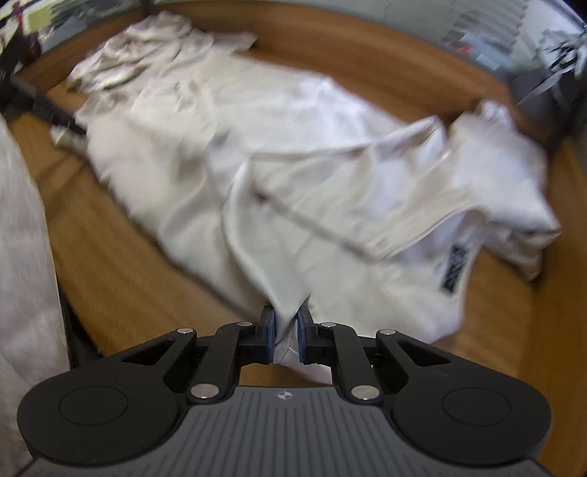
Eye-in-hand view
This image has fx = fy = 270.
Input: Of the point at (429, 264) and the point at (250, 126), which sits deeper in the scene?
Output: The point at (250, 126).
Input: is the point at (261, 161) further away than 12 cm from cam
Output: Yes.
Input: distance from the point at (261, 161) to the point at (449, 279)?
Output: Approximately 23.0 cm.
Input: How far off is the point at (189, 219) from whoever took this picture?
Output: Approximately 22.8 cm.
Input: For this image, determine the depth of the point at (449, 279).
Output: Approximately 22.4 cm.
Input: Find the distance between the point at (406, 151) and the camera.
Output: Approximately 30.5 cm.
